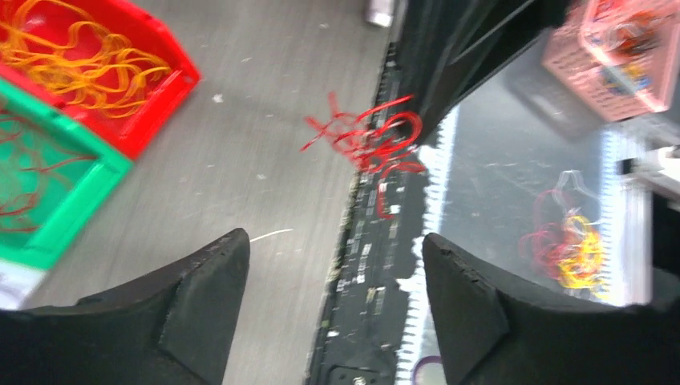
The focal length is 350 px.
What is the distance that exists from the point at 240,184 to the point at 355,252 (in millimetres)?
165

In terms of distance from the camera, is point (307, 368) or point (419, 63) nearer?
point (419, 63)

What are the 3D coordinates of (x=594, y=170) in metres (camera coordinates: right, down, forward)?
(0.467, -0.045, 0.629)

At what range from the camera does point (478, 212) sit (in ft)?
1.707

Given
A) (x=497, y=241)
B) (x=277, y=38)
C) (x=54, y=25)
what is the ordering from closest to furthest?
(x=54, y=25) < (x=277, y=38) < (x=497, y=241)

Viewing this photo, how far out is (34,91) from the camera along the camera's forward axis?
0.928 feet

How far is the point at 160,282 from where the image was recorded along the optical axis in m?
0.087

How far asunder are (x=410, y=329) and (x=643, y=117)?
2.124ft

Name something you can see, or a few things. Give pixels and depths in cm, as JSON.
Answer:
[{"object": "green plastic bin", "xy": [88, 196], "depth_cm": 31.9}, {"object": "red plastic bin", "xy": [156, 112], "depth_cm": 35.1}]

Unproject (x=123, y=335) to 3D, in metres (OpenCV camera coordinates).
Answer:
(-0.040, 0.026, 0.063)

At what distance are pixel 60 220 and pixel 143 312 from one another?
313 mm

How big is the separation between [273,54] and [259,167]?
0.500ft

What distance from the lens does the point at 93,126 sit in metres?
0.303

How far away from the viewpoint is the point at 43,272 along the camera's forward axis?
1.003ft

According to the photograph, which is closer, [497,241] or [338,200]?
[338,200]

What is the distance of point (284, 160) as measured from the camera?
431 mm

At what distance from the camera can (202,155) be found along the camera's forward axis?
0.397 meters

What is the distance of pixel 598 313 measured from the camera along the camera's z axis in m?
0.048
